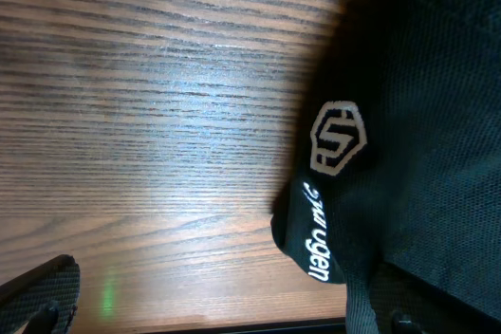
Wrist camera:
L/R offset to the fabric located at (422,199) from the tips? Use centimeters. From here, 6.1 cm to the right.
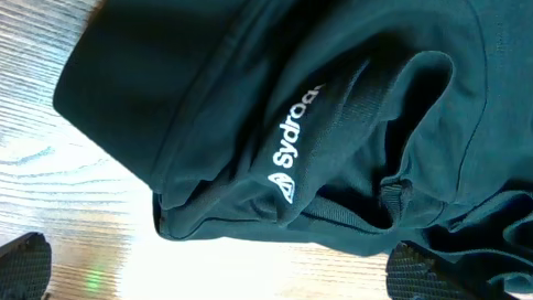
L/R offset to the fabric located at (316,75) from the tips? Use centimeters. From here, 4.0 cm to the right.
